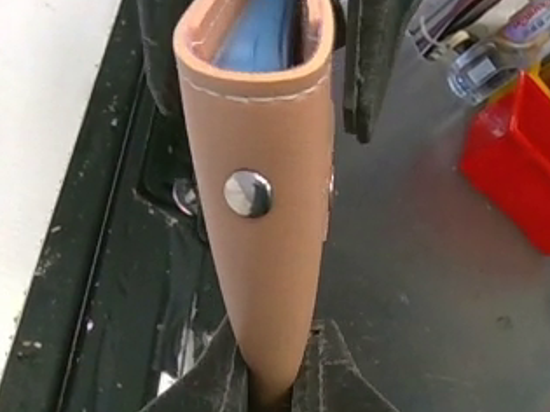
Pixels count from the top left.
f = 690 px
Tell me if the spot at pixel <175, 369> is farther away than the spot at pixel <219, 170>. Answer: Yes
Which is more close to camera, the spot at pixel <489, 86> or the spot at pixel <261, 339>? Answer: The spot at pixel <261, 339>
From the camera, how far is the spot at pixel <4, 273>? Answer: 36.5 centimeters
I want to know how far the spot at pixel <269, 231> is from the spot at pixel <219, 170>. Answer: 1.2 centimeters
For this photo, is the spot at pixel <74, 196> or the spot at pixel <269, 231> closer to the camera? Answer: The spot at pixel <269, 231>
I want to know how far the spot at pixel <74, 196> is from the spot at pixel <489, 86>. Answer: 53.3 centimeters
